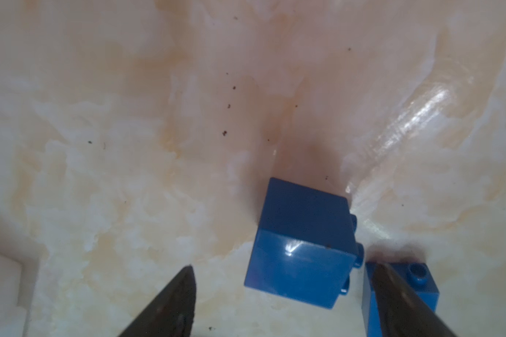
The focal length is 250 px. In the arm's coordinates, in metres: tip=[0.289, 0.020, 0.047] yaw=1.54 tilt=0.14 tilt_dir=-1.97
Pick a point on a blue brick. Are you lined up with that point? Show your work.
Blue brick: at (304, 245)
Going straight down, the gripper lands at: (282, 271)
Offset right in the picture ≈ 0.008 m
Offset up in the picture ≈ 0.013 m
Picture right, in the arm's axes = (cos(yaw), sin(yaw)) = (cos(1.54), sin(1.54)) = (0.031, 1.000)
Picture up, in the arm's axes = (-sin(yaw), cos(yaw)) = (-1.000, 0.031)
Move = offset right × picture right + offset up × picture up = 0.008 × (0.031, 1.000) + 0.013 × (-1.000, 0.031) = (-0.013, 0.008) m
Goal = tip + move = (0.289, 0.020) + (-0.013, 0.008) = (0.276, 0.028) m
Length of the move = √((-0.013)² + 0.008²) = 0.015 m
Lined up (within 0.02 m)? 0.015 < 0.02, so yes
